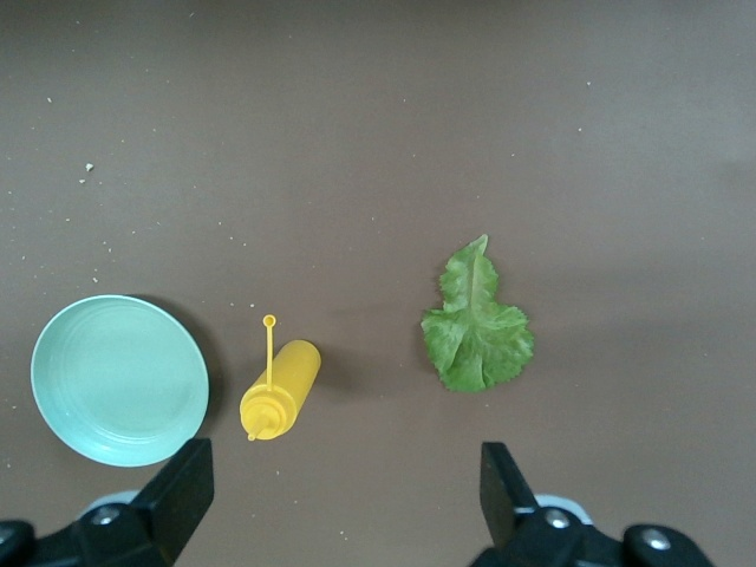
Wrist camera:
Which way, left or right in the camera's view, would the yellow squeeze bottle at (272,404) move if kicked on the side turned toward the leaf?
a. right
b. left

b.

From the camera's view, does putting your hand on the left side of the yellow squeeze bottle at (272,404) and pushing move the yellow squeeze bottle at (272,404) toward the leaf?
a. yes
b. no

a.

